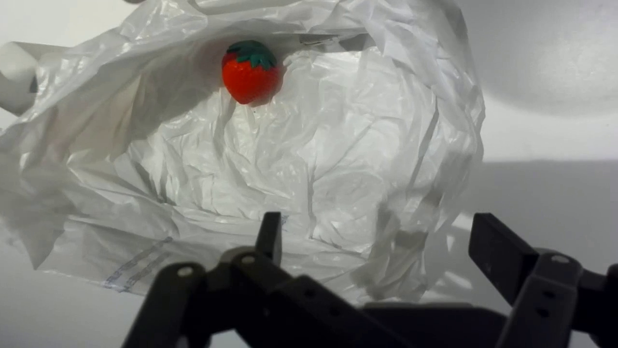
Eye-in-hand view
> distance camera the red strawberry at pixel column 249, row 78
26.9 centimeters
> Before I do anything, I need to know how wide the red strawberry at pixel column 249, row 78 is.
4.4 centimeters
